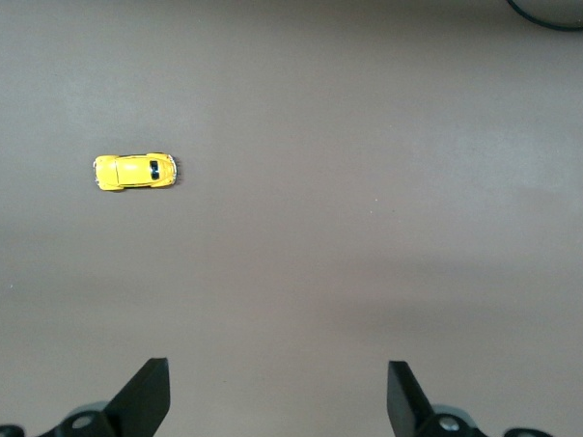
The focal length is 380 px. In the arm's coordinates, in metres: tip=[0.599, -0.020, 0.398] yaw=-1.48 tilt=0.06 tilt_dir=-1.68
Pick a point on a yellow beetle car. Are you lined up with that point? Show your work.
Yellow beetle car: at (152, 169)
Where the gripper would land: (281, 239)
Gap right in the image ~ -0.169 m
Gap up in the image ~ 0.104 m
Image right, in the arm's axes = (cos(yaw), sin(yaw)) = (cos(-1.48), sin(-1.48)) = (0.091, -0.996)
Image up, in the arm's axes = (-sin(yaw), cos(yaw)) = (0.996, 0.091)
Move = gap right * image right + gap up * image up = -0.169 * (0.091, -0.996) + 0.104 * (0.996, 0.091) = (0.088, 0.178) m
Goal = tip + move = (0.599, -0.020) + (0.088, 0.178) = (0.687, 0.158) m
Distance to move = sqrt(0.088**2 + 0.178**2) = 0.199 m
Lined up (within 0.02 m)? 0.199 >= 0.02, so no
